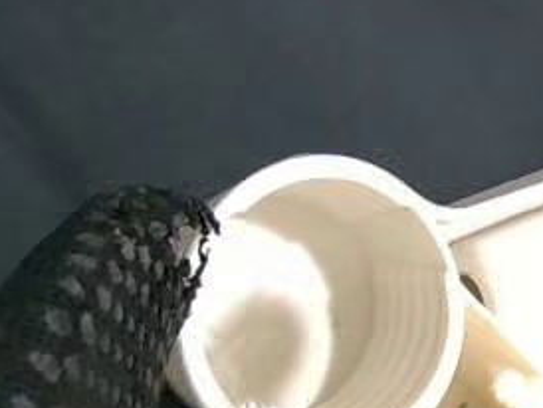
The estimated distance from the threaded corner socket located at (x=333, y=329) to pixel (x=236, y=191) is 4.2 cm.
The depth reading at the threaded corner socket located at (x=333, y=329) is 15.3 cm.
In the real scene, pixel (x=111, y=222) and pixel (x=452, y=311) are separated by 6.8 cm, point to point.
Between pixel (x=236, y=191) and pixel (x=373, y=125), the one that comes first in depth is pixel (x=236, y=191).
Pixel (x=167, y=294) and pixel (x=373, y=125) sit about 10.4 cm from each other.
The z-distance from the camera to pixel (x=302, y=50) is 18.1 cm.
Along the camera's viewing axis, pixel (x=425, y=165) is 18.9 cm out.
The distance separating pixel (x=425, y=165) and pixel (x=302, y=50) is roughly 4.0 cm.
